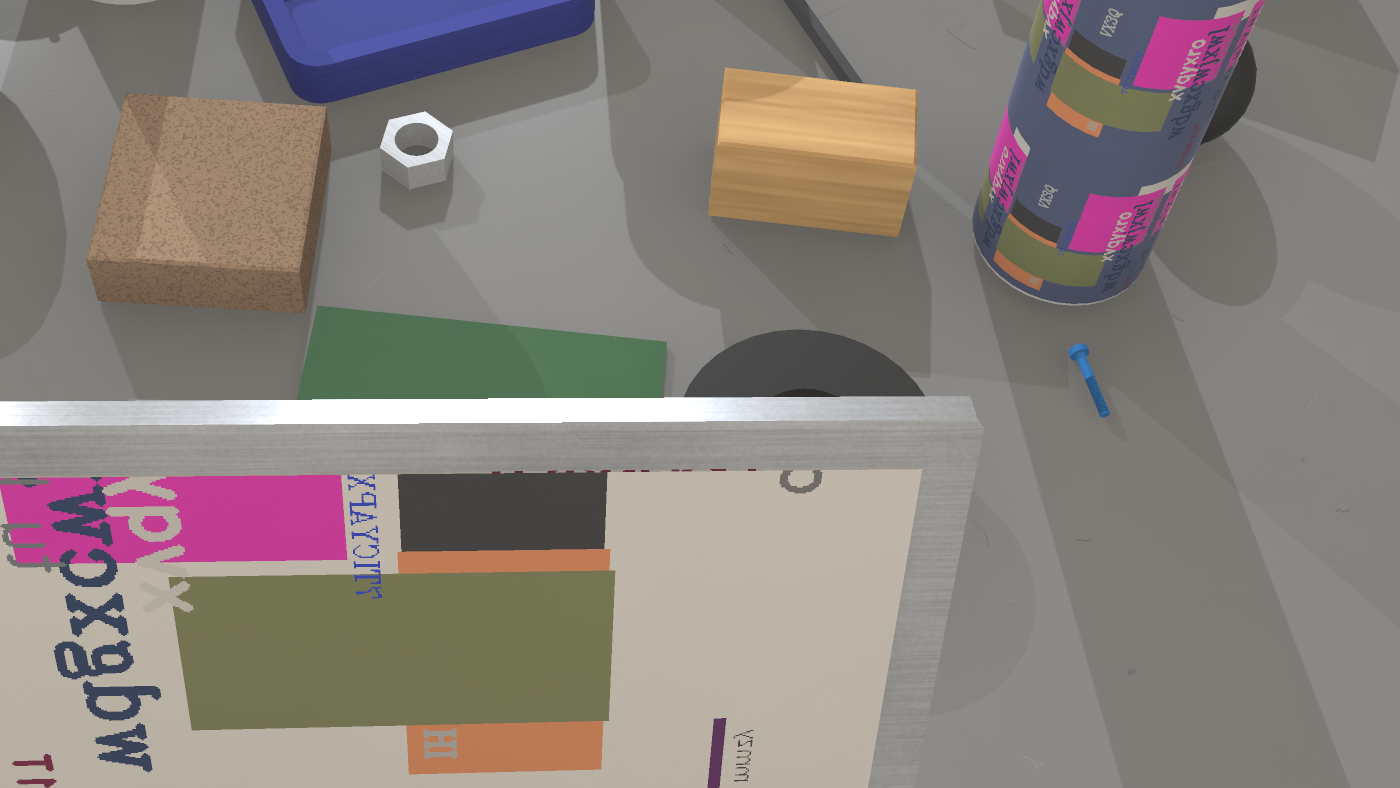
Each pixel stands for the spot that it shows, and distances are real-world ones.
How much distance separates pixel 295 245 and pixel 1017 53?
0.795ft

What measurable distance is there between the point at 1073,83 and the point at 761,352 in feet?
0.356

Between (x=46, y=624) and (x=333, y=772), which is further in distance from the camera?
(x=333, y=772)

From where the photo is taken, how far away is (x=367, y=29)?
0.595m

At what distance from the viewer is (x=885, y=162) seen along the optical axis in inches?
21.37

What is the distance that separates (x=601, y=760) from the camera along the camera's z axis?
1.129ft

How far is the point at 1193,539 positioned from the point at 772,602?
23.2cm

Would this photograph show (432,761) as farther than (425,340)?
No

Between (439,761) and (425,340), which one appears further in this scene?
(425,340)

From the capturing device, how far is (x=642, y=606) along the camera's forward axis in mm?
321

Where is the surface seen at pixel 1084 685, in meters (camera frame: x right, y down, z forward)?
(0.099, 0.075, 0.494)

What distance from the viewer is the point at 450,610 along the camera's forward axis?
1.043 feet

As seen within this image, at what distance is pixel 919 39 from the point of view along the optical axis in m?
0.617

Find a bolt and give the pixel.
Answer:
(1089, 377)

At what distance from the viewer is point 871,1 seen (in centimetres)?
62.4

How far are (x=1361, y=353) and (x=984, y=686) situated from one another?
16.4cm

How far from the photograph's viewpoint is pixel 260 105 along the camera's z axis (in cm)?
55.1

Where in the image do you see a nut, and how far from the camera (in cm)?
(417, 135), 57.1 cm

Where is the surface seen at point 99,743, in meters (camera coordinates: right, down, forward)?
(-0.104, 0.060, 0.330)
